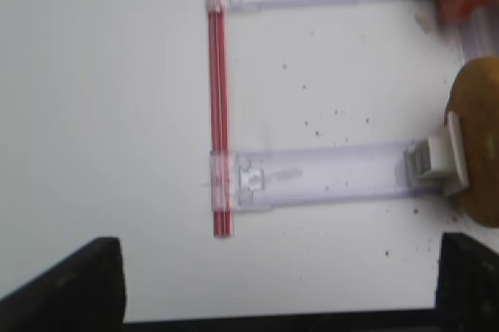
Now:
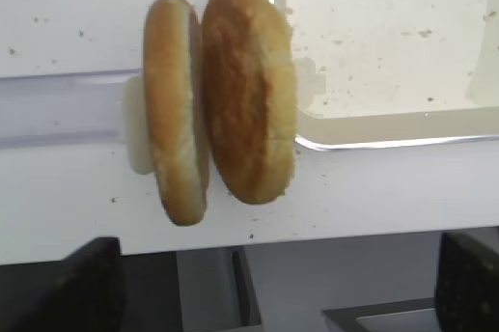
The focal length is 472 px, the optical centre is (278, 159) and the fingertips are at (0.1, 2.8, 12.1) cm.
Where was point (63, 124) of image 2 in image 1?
[352, 183]
